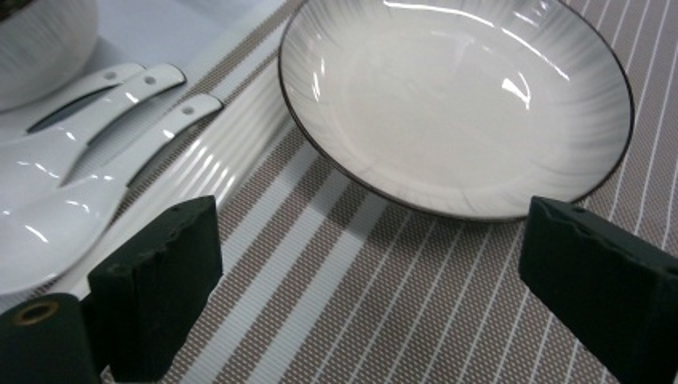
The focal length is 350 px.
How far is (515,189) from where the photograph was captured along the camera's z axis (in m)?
0.170

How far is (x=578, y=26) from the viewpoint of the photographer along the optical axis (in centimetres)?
20.1

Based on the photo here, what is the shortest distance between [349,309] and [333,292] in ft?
0.034

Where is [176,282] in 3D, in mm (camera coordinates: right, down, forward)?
(-33, 19, 72)

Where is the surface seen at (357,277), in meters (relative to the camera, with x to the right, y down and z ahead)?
(0.009, 0.040, 0.160)

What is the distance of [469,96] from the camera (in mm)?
209

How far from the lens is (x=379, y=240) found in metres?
0.168

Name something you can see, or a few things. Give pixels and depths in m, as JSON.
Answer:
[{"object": "spoons", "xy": [55, 152], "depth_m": 0.173}]

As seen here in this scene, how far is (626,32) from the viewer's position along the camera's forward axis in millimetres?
241

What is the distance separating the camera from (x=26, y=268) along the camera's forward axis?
0.149 metres

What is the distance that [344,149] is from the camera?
0.581 ft

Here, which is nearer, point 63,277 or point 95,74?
point 63,277

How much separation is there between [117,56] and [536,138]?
0.840 feet

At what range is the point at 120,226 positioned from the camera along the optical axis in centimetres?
16.4

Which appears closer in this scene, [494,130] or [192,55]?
[494,130]

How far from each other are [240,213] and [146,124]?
0.265 ft

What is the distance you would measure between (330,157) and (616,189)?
0.157 meters
